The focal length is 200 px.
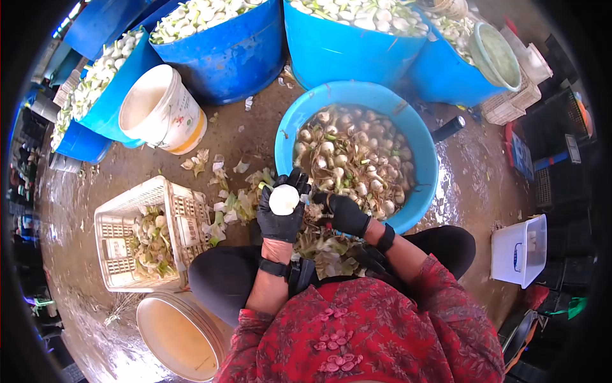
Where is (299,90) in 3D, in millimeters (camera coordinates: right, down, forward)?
(-31, -504, 817)

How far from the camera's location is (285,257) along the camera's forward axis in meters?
0.355

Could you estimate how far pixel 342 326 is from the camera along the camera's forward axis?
215 mm

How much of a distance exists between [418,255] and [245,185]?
0.637 metres

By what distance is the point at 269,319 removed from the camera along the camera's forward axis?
298 millimetres

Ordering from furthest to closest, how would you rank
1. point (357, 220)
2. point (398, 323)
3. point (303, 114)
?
1. point (303, 114)
2. point (357, 220)
3. point (398, 323)

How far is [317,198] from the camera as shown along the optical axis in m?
0.444

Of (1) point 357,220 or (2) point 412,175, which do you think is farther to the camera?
(2) point 412,175

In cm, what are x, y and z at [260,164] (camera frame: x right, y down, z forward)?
(-18.0, -13.9, 75.5)

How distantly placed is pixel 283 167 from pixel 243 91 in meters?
0.473

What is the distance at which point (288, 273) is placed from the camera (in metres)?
0.347

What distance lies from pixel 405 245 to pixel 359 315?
0.594 ft

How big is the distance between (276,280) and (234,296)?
82mm

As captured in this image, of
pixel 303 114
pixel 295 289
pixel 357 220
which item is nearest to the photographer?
pixel 295 289

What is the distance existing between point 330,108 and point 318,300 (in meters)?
0.642

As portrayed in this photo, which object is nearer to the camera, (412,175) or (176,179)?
(412,175)

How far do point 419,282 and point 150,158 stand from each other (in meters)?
1.202

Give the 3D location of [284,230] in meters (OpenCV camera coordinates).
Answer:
(-0.039, 0.057, 0.358)

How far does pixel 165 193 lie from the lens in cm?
46.4

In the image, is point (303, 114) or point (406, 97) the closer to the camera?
point (303, 114)

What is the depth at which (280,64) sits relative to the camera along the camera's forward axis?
80.1 cm

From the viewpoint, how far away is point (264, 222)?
349mm

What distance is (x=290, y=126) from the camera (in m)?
0.612
